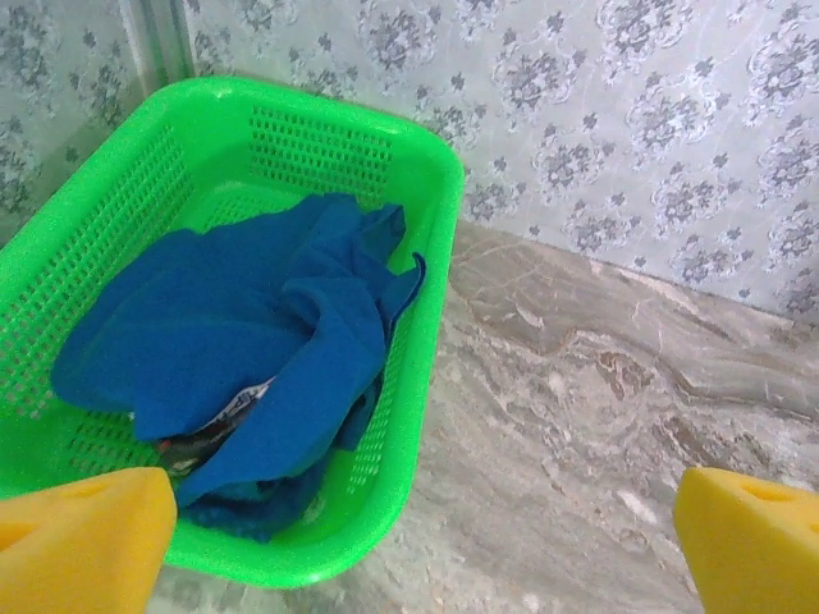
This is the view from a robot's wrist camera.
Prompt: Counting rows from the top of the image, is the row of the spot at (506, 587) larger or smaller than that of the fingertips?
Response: larger

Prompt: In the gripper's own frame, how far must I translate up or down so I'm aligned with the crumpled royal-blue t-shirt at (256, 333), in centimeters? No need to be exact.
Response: down 8

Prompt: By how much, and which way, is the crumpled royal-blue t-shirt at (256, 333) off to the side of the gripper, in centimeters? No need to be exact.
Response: left 10

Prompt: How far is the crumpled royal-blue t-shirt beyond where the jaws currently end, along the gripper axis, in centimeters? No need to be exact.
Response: 20

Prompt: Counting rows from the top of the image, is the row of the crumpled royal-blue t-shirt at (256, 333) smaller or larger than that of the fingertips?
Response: smaller

